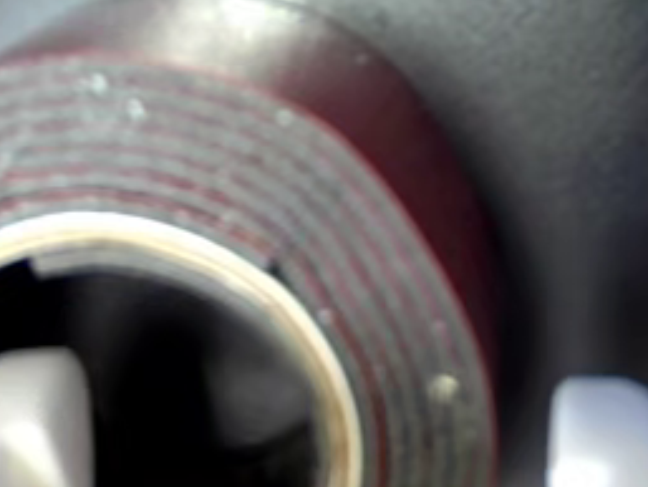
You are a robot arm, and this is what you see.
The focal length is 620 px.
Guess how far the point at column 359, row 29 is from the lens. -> 12.3cm
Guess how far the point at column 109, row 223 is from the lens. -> 10.2cm
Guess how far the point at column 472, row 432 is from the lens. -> 9.6cm
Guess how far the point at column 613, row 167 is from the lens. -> 11.5cm
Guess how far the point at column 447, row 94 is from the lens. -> 12.1cm
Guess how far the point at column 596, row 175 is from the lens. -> 11.6cm
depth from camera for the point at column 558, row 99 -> 11.6cm
